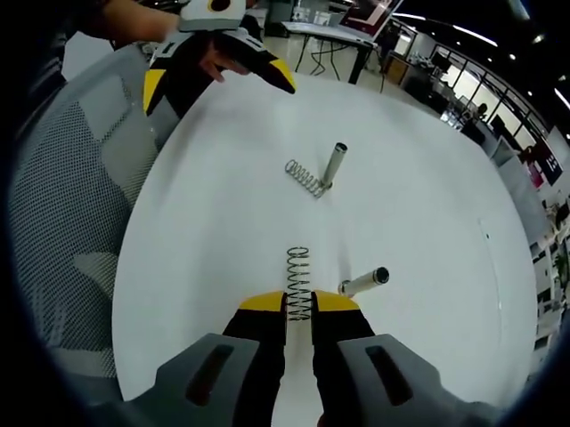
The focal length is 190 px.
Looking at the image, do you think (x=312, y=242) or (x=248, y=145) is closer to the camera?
(x=312, y=242)

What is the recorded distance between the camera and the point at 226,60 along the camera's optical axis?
0.597ft

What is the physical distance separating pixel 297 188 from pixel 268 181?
0.032m

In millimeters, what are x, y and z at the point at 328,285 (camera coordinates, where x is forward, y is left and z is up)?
(153, -31, -64)

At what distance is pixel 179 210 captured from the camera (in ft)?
0.546

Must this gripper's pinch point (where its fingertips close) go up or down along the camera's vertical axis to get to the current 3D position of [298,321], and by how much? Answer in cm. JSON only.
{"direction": "down", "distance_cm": 2.8}

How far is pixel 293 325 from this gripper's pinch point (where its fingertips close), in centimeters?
3.0

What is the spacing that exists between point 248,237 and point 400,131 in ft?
1.256

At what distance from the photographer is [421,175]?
0.266 meters

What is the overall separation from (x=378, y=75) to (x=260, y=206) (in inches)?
209.30

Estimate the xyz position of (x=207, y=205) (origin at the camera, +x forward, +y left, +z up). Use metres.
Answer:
(0.174, 0.085, 0.005)

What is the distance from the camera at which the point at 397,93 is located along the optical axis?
318.4cm

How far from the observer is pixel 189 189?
18.1cm

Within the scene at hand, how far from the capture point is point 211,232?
0.528ft

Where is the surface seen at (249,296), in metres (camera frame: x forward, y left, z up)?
(0.137, 0.034, -0.069)

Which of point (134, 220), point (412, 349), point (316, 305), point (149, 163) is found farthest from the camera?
point (149, 163)

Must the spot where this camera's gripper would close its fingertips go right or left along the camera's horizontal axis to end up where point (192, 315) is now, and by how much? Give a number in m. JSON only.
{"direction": "left", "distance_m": 0.084}

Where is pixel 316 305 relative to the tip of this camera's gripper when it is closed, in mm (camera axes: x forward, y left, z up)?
(-34, -9, 11)

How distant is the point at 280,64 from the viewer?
0.171 metres

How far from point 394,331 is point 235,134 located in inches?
11.87

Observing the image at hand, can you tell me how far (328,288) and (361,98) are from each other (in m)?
0.458

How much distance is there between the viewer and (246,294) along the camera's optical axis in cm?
13.8

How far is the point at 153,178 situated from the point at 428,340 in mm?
368

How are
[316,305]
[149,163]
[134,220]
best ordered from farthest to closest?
[149,163] → [134,220] → [316,305]

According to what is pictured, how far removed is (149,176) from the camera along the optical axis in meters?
0.183

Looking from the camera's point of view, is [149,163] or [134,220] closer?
[134,220]
